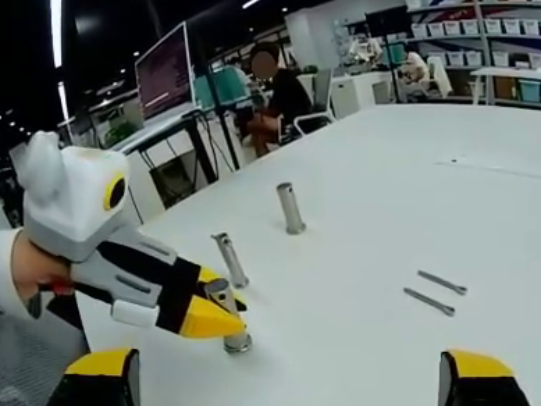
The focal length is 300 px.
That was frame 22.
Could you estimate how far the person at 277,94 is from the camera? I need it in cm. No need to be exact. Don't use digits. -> two hundred twenty-one centimetres
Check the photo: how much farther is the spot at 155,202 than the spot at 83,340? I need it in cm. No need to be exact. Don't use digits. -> one hundred fifty-one centimetres
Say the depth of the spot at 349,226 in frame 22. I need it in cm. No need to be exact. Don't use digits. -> thirty-five centimetres
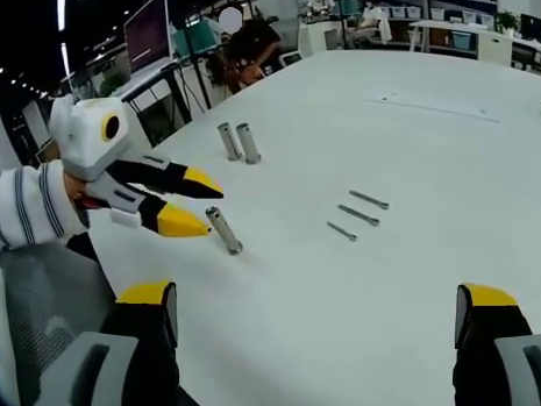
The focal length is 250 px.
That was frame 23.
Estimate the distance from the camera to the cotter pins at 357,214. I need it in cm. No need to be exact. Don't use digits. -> twenty-five centimetres
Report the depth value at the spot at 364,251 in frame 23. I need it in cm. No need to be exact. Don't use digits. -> twenty-two centimetres
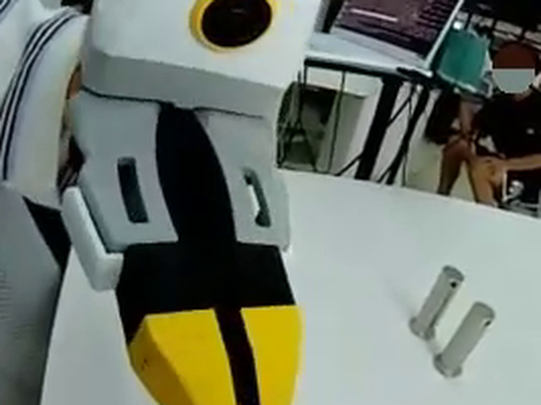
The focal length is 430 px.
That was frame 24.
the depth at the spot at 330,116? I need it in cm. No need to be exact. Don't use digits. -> two hundred thirty centimetres
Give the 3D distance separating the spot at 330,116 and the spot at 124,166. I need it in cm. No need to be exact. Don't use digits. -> two hundred twenty-five centimetres
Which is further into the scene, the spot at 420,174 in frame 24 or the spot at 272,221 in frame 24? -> the spot at 420,174 in frame 24
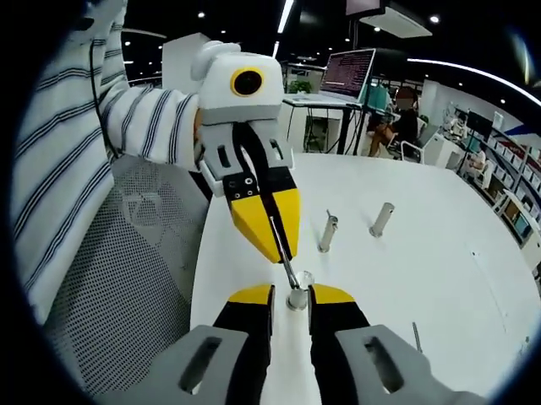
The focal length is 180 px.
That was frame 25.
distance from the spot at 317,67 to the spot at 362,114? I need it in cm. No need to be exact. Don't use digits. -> three hundred ninety-seven centimetres
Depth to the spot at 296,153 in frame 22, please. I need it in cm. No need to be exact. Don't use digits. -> seventy-two centimetres
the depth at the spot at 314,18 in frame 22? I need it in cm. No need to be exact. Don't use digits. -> five hundred nineteen centimetres
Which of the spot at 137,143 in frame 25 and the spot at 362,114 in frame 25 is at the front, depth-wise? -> the spot at 137,143 in frame 25
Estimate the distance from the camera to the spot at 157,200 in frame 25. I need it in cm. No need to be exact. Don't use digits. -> twenty-one centimetres
